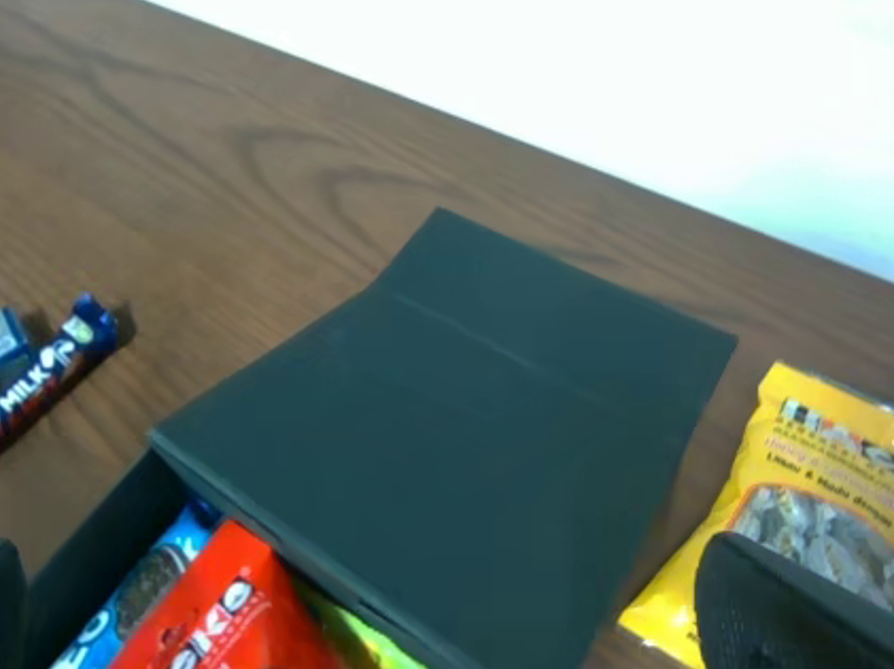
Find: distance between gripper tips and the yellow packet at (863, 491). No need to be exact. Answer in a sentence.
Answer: Measured at the fingertips, my distance to the yellow packet at (863, 491) is 32 centimeters.
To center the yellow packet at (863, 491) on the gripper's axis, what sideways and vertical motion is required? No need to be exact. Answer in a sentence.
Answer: To line the gripper up with the yellow packet at (863, 491) in its own frame, it should move 23 centimeters right and 12 centimeters down.
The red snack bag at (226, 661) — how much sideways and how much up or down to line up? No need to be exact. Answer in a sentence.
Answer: Relative to where the gripper currently aims, the red snack bag lies 5 centimeters left and 16 centimeters down.
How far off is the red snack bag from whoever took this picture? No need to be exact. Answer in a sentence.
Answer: From the viewpoint of this photo, the red snack bag is 27 centimeters away.
